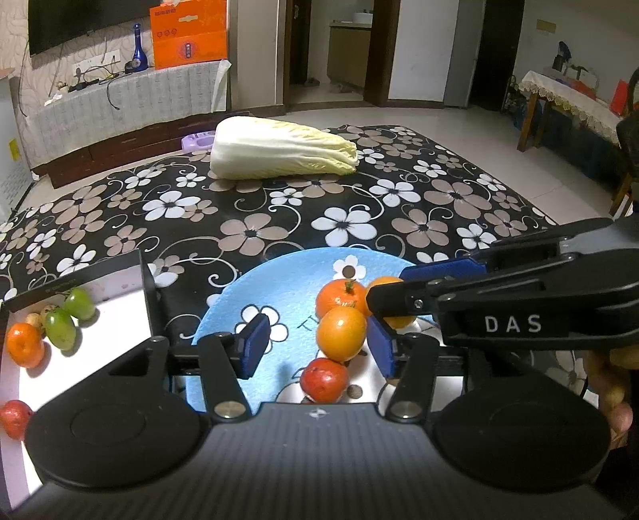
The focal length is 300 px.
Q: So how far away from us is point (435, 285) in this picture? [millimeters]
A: 126 mm
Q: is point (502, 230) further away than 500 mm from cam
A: No
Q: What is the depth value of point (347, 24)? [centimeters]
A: 248.0 cm
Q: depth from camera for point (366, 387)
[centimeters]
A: 18.6 cm
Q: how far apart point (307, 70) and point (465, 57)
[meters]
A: 1.791 m
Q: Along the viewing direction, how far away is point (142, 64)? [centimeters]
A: 126.7 cm
